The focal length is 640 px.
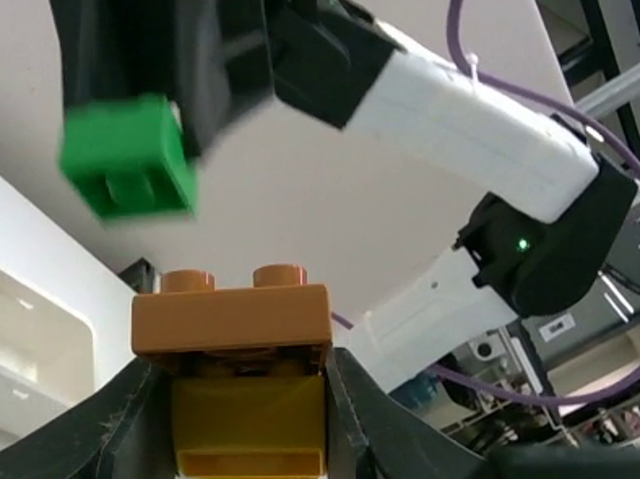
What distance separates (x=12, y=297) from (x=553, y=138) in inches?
15.87

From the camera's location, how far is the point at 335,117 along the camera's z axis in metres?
0.370

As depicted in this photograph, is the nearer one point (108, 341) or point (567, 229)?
point (567, 229)

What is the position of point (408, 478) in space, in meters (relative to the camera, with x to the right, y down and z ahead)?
(0.010, 0.027, 0.071)

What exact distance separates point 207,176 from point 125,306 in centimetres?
18.0

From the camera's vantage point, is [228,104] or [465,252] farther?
[465,252]

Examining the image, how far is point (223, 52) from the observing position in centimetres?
23.7

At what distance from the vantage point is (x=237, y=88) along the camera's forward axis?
24.6cm

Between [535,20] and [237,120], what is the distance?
59.1 cm

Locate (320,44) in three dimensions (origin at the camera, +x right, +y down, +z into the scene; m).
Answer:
(0.000, -0.099, 0.331)

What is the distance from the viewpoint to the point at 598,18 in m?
3.941

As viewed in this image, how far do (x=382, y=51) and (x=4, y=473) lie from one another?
0.318 meters

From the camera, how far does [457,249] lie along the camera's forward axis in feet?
1.695

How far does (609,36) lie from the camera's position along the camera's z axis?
3.953m

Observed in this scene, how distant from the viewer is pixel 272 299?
101 mm

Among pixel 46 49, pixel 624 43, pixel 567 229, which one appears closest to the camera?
pixel 567 229

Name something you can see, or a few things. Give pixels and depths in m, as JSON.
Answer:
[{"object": "yellow lego", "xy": [250, 427], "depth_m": 0.107}, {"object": "orange-brown lego", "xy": [234, 323], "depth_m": 0.099}]

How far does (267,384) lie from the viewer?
108 millimetres
